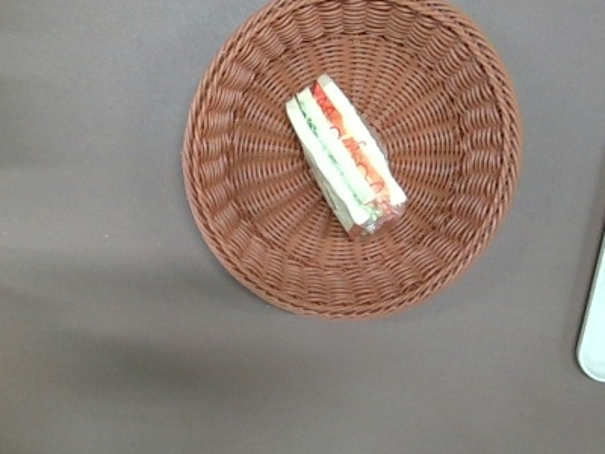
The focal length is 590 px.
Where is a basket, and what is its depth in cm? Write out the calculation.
Location: (422, 76)
Edges: (185, 148), (519, 148)
Apparent size = 519 − 185 = 334 px
Real size ≈ 29.1 cm
Depth = focal length × real size / apparent size = 590 × 29.1 / 334 = 51.4 cm
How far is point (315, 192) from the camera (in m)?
0.56
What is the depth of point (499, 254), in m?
0.58
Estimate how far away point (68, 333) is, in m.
0.62
